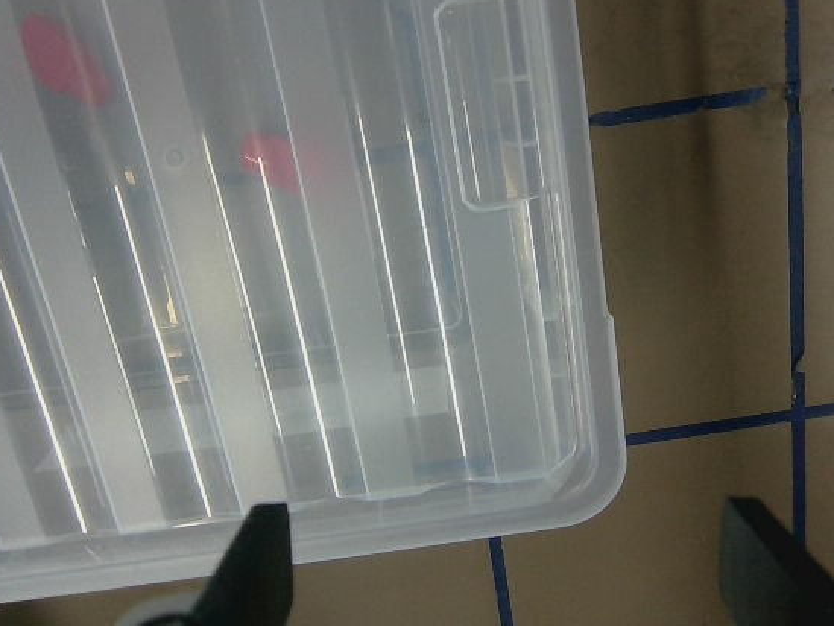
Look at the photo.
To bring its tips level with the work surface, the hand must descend 336 mm.
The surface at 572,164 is 178 mm above the work surface.
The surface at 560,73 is 176 mm above the work surface.
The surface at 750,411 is 0 mm above the work surface.
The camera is 475 mm above the work surface.
